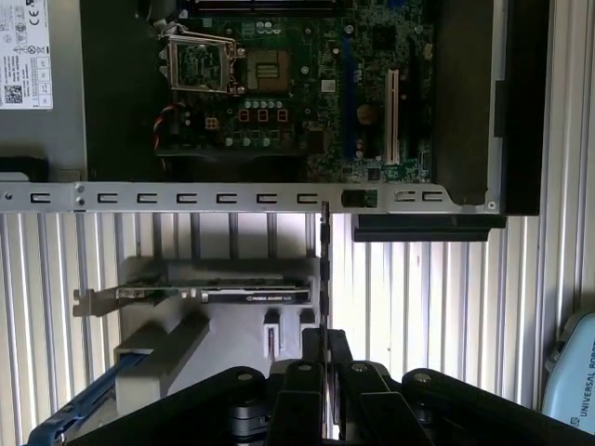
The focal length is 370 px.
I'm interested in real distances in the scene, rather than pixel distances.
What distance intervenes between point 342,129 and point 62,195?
244mm

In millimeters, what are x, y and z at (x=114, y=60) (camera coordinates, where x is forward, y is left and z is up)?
(248, 125, 113)

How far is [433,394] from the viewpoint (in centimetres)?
10.0

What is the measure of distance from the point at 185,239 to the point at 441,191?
0.856 feet

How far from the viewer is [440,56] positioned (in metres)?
0.327

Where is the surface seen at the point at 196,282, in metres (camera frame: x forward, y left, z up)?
(0.328, 0.091, -0.050)

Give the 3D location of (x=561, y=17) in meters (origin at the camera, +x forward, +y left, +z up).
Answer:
(0.351, -0.254, 0.202)

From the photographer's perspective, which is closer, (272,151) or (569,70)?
(272,151)

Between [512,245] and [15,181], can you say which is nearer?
[15,181]

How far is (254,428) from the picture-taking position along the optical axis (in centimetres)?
10.4

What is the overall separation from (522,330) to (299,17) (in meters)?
0.391

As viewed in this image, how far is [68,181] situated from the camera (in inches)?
8.50

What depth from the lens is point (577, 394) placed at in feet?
1.169

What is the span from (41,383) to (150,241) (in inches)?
7.75

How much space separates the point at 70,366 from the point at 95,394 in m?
0.139

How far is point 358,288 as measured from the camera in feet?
1.241

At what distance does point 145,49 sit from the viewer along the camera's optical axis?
298 mm

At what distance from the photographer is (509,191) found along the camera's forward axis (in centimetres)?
20.3

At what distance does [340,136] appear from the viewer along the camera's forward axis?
355 millimetres

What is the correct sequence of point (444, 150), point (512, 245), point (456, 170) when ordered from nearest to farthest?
point (456, 170), point (444, 150), point (512, 245)

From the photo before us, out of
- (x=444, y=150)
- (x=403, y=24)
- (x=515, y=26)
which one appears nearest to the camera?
(x=515, y=26)

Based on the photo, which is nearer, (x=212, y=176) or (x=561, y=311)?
(x=212, y=176)

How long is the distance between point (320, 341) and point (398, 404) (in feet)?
0.211
